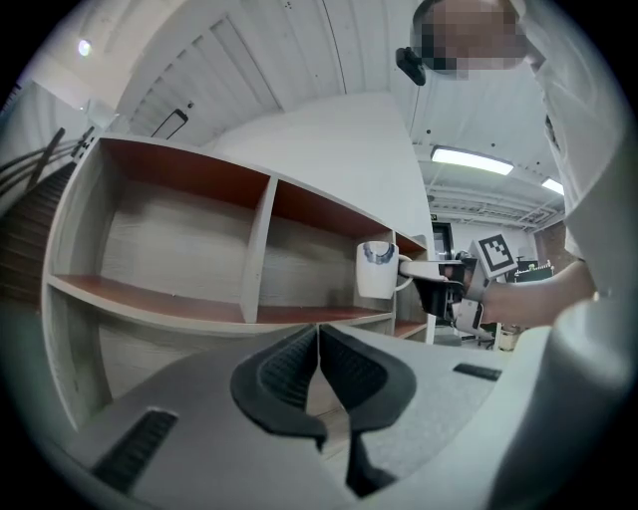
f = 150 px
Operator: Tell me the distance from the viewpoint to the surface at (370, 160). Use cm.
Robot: 79.3 cm
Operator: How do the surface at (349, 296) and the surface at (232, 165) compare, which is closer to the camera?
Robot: the surface at (232, 165)
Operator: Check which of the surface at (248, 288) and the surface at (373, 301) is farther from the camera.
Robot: the surface at (373, 301)
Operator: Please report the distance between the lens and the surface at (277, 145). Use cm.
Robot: 103.9 cm
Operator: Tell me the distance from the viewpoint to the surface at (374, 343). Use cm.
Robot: 7.6 cm
